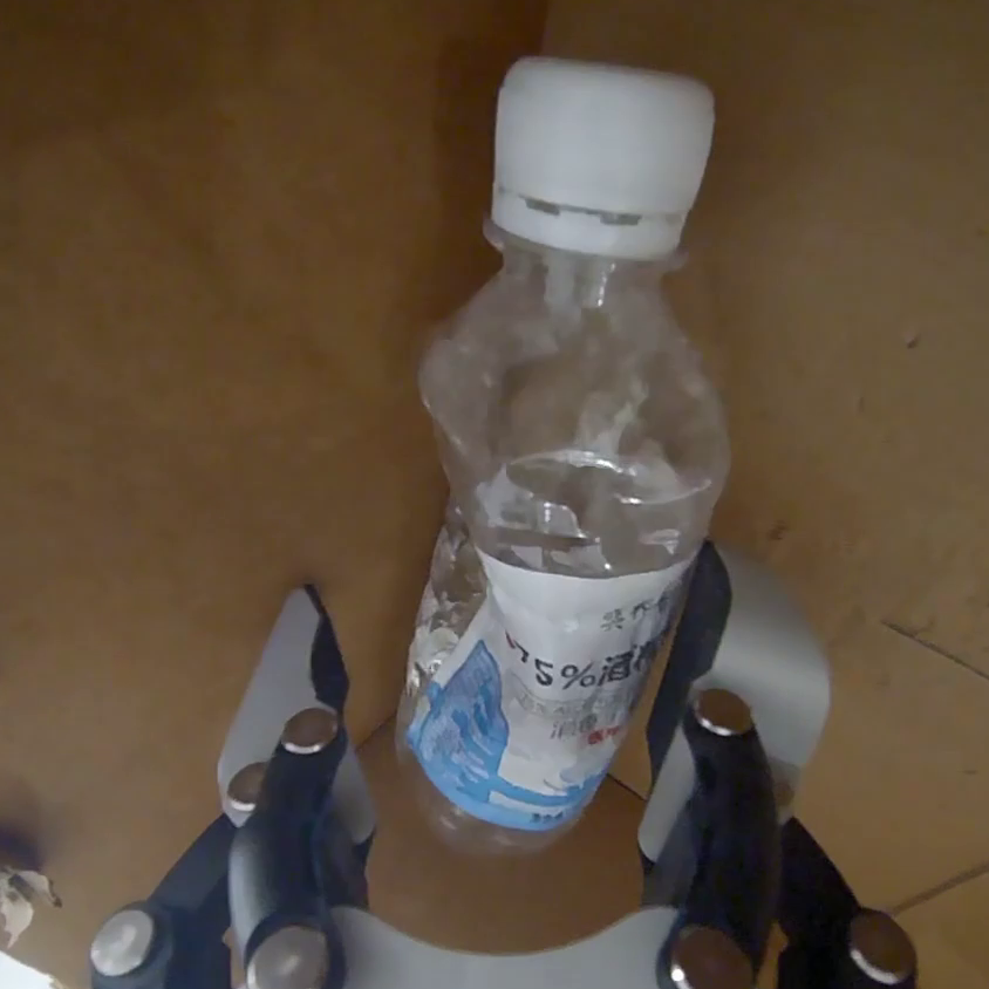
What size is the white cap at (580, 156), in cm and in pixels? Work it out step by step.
Real size ≈ 2.8 cm
Endpoints: (496, 146), (702, 172)
Size in pixels = √((702 - 496)² + (172 - 146)²) = 208 px
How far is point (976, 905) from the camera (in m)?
0.14
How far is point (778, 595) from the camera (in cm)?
9.6
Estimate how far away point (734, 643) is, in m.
0.09
